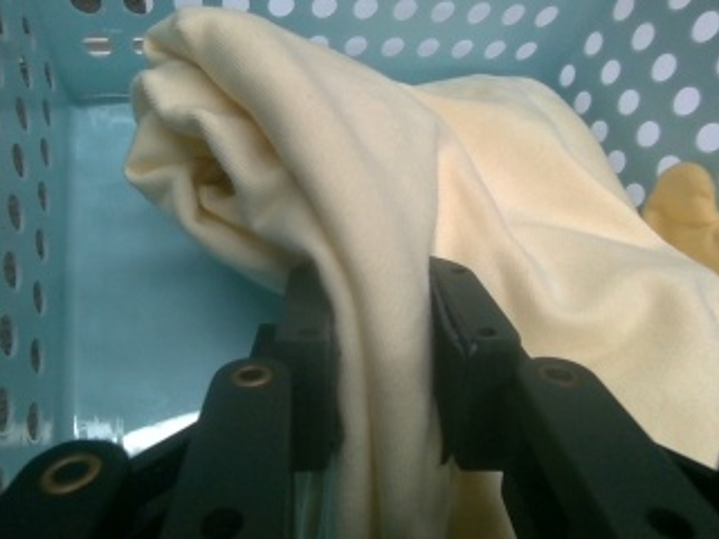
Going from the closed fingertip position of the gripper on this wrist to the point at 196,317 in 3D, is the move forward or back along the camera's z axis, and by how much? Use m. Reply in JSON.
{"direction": "forward", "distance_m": 0.034}

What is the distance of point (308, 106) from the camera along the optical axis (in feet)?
0.27

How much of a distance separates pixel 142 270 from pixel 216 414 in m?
0.10

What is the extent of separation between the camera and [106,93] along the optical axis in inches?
6.64

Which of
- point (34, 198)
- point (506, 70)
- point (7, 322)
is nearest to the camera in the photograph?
point (7, 322)

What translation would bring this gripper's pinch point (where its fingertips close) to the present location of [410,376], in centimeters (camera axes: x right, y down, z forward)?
(0.6, 1.0, -3.2)

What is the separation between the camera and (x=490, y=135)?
14.9 cm

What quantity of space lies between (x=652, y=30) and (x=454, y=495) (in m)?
0.17

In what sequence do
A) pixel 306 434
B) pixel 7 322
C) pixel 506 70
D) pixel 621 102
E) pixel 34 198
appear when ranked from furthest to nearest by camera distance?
pixel 506 70
pixel 621 102
pixel 34 198
pixel 7 322
pixel 306 434

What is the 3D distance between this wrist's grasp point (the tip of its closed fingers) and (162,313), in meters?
0.07

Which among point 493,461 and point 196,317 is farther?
point 196,317

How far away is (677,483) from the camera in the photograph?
53 millimetres

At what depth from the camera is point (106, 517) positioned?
49 mm

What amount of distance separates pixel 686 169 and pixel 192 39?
0.506 ft

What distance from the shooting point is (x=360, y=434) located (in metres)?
0.08

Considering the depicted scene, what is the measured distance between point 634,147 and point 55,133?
7.69 inches

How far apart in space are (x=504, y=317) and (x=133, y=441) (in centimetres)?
10.6

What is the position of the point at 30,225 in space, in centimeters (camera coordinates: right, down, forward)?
(-8.2, -1.1, 11.6)

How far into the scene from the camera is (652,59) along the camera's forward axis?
6.74 inches

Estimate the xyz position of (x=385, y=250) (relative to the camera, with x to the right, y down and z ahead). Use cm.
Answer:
(0.4, -0.3, 8.4)

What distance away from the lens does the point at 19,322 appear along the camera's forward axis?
0.342 ft

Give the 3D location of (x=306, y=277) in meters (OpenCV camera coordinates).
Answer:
(-0.010, 0.001, 0.091)

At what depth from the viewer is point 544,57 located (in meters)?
0.21

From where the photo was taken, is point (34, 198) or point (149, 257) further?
point (149, 257)

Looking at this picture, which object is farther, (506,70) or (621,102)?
(506,70)

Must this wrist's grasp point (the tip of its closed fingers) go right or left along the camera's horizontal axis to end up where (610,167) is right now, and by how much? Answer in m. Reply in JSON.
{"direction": "right", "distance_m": 0.088}
